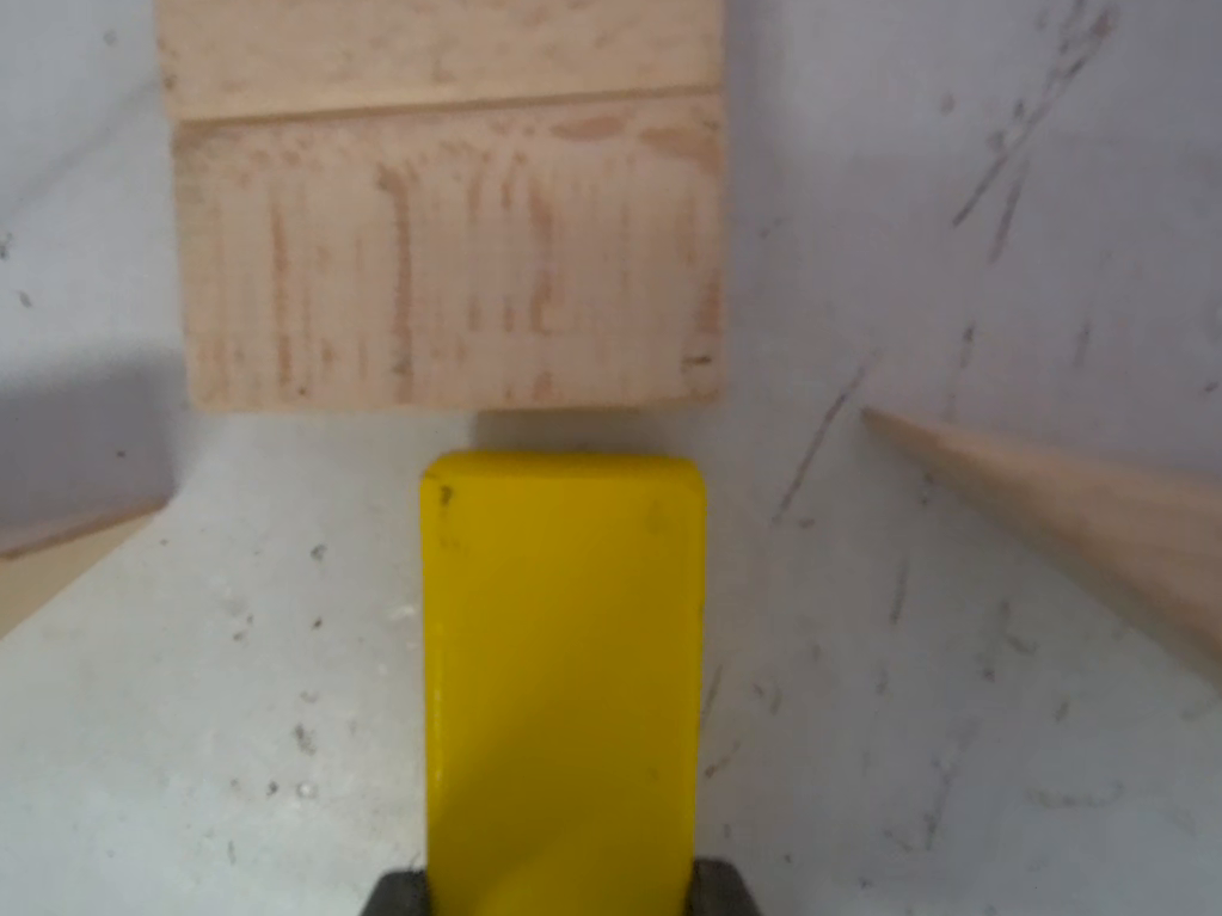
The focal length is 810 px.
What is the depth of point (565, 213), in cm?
8.3
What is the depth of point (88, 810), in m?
0.115
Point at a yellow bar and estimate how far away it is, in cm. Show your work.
Position in the image: (559, 542)
Endpoints: (429, 819), (693, 819)
Size in pixels = 693 - 429 = 264 px
True size ≈ 2.9 cm
Depth = focal length * true size / size in pixels = 810 * 2.9 / 264 = 8.9 cm
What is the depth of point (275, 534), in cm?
10.7
